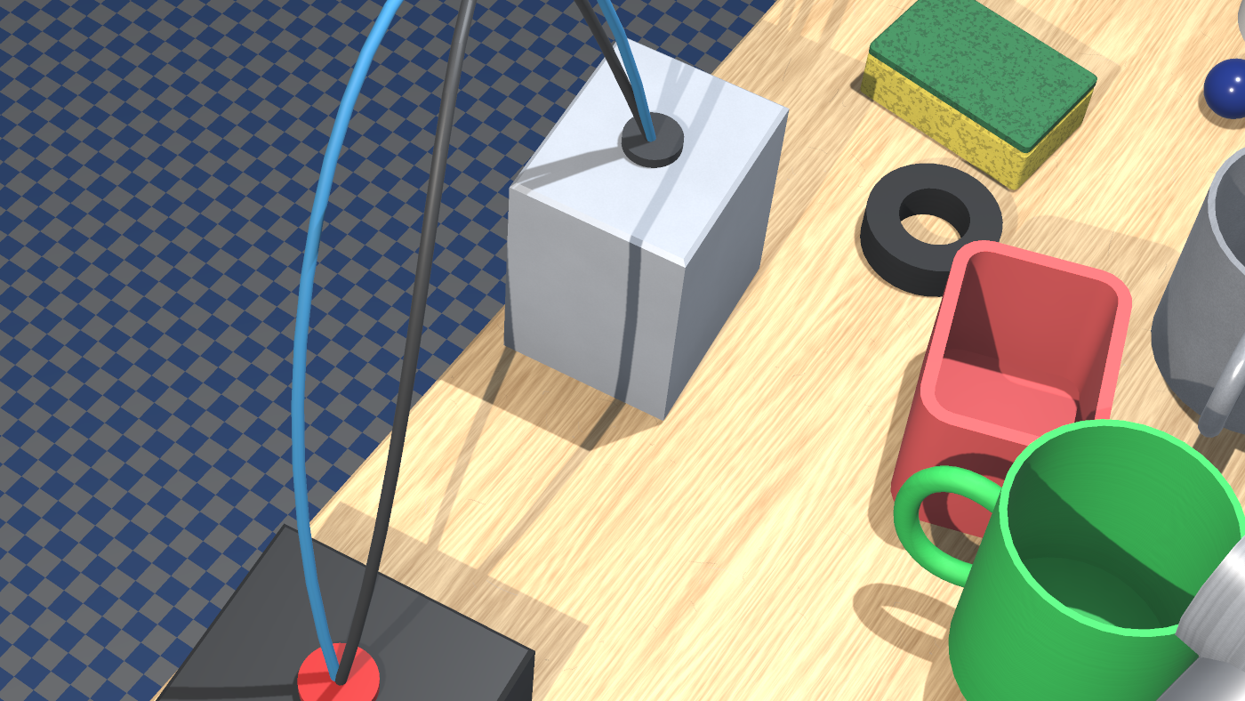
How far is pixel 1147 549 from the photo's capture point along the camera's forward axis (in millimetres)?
913

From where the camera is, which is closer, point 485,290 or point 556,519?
point 556,519

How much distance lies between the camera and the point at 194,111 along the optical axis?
211.6 cm

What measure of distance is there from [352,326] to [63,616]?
357 mm

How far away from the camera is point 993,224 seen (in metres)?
1.023

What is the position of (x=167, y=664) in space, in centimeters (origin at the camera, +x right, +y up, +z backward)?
(-35.6, -24.6, -179.4)

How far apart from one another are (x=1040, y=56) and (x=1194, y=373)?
0.175 metres

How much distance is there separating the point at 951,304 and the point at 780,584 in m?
0.133

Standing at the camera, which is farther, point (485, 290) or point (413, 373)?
point (485, 290)

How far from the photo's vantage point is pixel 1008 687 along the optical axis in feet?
2.865

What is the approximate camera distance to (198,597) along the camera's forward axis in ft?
6.004

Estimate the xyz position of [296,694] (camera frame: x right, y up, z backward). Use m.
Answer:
(-0.119, -0.125, -0.835)

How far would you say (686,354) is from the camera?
957mm

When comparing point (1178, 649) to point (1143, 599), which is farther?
point (1143, 599)

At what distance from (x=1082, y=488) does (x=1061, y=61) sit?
0.818 ft

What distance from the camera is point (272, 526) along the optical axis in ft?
6.139

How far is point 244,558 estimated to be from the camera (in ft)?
6.078
